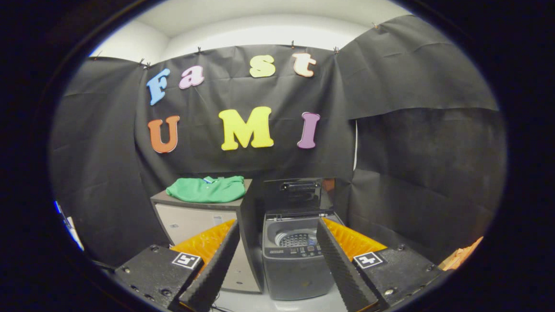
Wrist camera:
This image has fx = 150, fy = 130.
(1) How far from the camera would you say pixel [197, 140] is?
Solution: 984 mm
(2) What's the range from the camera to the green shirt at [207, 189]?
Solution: 532 mm
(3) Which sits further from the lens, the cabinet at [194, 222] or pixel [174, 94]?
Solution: Pixel [174, 94]
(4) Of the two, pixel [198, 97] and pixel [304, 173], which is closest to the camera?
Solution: Pixel [198, 97]
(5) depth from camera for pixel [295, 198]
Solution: 737 mm
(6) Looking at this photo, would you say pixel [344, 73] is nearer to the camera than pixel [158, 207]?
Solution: Nope
